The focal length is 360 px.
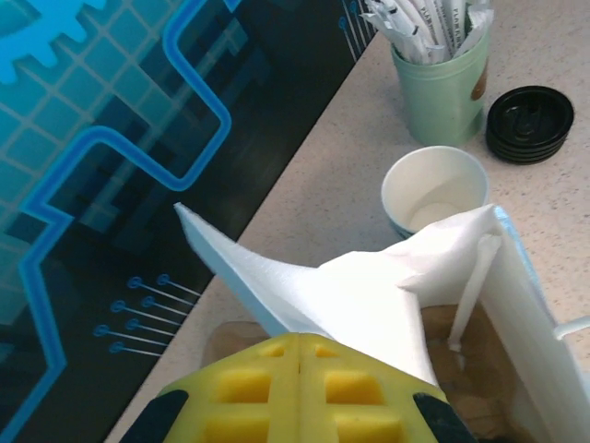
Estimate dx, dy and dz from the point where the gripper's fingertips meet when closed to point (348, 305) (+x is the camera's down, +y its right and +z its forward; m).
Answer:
(0.018, 0.031, 0.127)

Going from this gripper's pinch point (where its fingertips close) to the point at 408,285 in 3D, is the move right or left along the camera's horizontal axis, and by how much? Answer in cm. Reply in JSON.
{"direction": "right", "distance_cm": 8.1}

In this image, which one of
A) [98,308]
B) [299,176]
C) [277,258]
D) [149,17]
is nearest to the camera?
[149,17]

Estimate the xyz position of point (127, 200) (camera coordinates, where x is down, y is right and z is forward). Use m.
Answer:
(-0.024, -0.201, 0.430)

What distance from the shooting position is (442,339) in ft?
1.326

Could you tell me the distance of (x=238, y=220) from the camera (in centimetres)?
58.4

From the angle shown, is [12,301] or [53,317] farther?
[53,317]

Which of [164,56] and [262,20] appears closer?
[164,56]

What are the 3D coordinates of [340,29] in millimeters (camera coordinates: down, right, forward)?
(-322, 77, 602)

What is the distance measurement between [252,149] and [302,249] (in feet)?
0.560

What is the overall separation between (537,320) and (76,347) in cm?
49.3

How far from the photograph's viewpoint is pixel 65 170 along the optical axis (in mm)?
367

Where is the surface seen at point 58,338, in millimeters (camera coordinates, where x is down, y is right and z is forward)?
(141, -284, 427)

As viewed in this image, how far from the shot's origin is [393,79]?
61.3cm

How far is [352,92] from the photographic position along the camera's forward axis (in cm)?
63.6

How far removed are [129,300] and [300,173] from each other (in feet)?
1.062

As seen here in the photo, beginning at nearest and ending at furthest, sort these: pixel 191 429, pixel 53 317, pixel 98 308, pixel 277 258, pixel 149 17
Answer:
pixel 191 429, pixel 149 17, pixel 53 317, pixel 98 308, pixel 277 258

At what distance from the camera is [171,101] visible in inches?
16.74

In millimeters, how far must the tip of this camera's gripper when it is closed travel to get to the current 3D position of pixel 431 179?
307

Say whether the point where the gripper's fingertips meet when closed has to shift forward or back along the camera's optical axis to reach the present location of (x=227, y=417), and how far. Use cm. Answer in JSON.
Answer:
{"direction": "back", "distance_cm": 3.6}

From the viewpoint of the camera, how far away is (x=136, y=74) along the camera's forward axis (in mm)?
385

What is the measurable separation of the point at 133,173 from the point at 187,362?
0.295m

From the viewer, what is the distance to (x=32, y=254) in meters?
0.372

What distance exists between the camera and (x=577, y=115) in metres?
0.462

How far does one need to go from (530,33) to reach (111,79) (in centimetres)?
59.4

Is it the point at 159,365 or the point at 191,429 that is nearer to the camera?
the point at 191,429

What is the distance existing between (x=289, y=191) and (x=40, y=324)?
380 millimetres
